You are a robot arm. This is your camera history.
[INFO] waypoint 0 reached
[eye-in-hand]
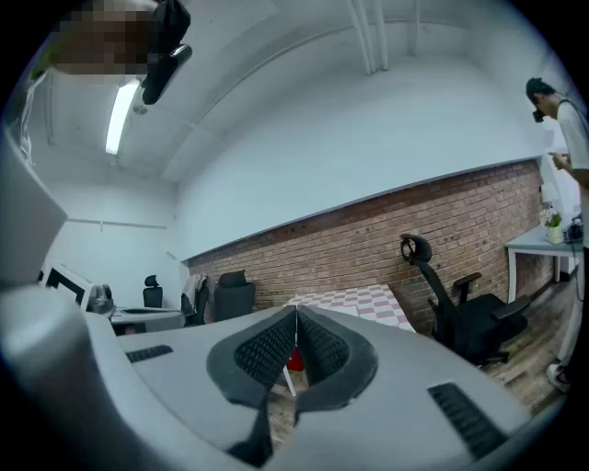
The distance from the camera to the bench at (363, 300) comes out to 0.78 m.
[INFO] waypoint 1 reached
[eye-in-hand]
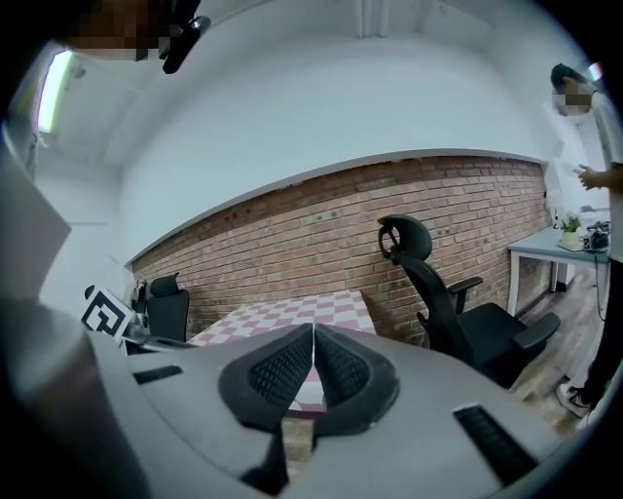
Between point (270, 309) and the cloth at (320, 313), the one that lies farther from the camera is point (270, 309).
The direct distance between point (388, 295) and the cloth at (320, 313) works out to 0.44 m.
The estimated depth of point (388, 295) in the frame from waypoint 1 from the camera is 0.79 m.
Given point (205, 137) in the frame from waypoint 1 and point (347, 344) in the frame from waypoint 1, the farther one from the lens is point (205, 137) in the frame from waypoint 1.
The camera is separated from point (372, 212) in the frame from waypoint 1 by 0.78 m.
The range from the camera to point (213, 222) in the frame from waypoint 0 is 1.69 m.
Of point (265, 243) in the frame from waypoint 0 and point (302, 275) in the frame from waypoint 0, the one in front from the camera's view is point (302, 275) in the frame from waypoint 0.
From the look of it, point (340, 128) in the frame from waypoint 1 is 0.65 m from the camera.
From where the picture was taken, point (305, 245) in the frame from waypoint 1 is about 0.86 m away.
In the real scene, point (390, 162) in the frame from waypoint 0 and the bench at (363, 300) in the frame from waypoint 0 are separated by 1.00 m, point to point.
